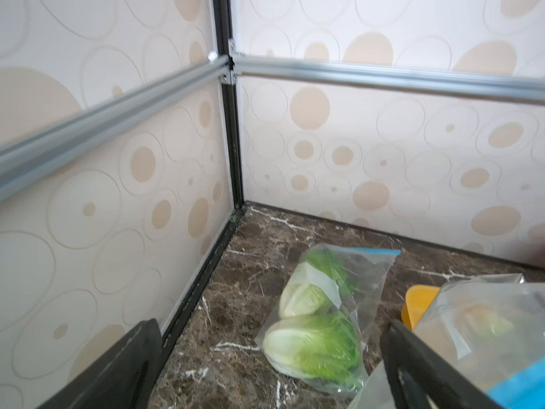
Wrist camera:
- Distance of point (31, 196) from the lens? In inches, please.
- 9.6 inches
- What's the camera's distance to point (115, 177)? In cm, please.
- 34.2 centimetres
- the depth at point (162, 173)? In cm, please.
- 44.6 centimetres
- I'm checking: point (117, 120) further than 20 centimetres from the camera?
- yes
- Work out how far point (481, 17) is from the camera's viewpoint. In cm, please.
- 42.7 centimetres
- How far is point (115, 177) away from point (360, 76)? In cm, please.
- 52.0 centimetres
